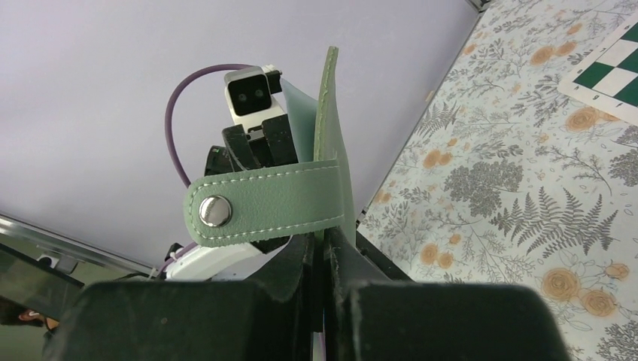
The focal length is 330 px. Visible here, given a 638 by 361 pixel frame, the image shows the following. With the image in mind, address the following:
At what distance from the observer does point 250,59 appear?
73.7cm

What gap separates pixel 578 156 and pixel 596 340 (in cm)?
23.1

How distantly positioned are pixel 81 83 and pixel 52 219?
29.7 cm

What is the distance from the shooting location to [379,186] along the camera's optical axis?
2.809ft

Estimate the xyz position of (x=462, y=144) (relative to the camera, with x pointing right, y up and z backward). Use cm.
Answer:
(27.4, 7.9, -63.4)

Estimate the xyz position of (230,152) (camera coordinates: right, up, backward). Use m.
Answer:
(-0.087, 0.030, -0.309)

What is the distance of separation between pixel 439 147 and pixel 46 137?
809 mm

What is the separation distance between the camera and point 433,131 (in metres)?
0.735

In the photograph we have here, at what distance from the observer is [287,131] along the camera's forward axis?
0.339m

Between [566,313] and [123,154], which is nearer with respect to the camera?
[566,313]

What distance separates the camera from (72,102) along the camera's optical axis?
0.649m

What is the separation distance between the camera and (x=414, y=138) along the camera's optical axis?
79.0 cm

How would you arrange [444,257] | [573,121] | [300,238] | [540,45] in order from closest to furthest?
[300,238]
[573,121]
[444,257]
[540,45]

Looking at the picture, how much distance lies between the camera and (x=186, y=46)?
27.14 inches

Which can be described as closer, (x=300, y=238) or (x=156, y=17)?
(x=300, y=238)

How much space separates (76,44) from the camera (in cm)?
63.0

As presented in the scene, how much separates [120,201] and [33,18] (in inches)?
14.90
